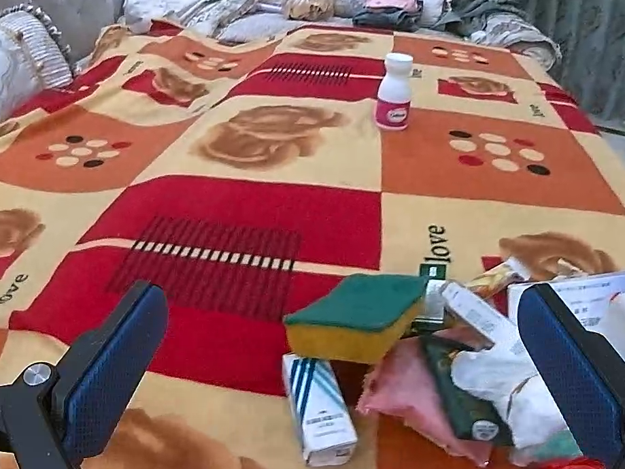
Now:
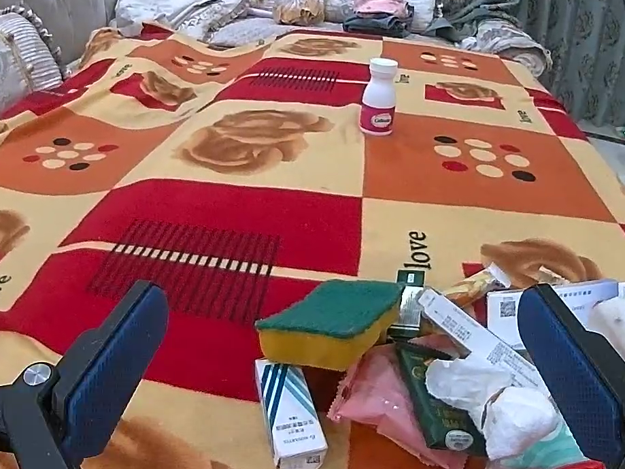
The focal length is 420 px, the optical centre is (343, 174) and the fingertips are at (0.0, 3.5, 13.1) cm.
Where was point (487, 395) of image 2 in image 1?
[513, 385]
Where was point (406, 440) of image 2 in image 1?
[433, 431]
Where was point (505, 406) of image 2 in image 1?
[530, 396]
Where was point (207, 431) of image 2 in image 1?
[236, 427]
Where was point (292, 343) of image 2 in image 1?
[319, 337]
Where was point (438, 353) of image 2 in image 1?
[462, 345]
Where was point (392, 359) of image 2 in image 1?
[417, 352]
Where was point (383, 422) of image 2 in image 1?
[410, 414]
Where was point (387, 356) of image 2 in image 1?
[412, 349]
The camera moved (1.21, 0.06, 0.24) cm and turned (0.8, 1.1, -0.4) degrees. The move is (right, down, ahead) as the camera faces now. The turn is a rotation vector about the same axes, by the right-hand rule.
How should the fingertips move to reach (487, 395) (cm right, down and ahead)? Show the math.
Match in image 1: (513, 385)
Lens distortion: too large to triangulate
Depth by eye: about 20.7 cm
Right of the camera: about 8.3 cm
Down from the camera: about 12.7 cm
Offset = (right, down, depth) - fingertips = (8.3, 12.7, 20.7) - (0.0, 3.5, 13.1) = (8.3, 9.2, 7.6) cm
If I closed now, would that point be between the fingertips? no
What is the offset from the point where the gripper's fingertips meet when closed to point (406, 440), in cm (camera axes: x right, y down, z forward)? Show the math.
Match in image 1: (433, 431)
Lens distortion: too large to triangulate
Depth by eye: about 20.8 cm
Right of the camera: about 3.7 cm
Down from the camera: about 15.5 cm
Offset = (right, down, depth) - fingertips = (3.7, 15.5, 20.8) - (0.0, 3.5, 13.1) = (3.7, 12.0, 7.7) cm
If I closed now, would that point be between the fingertips? no
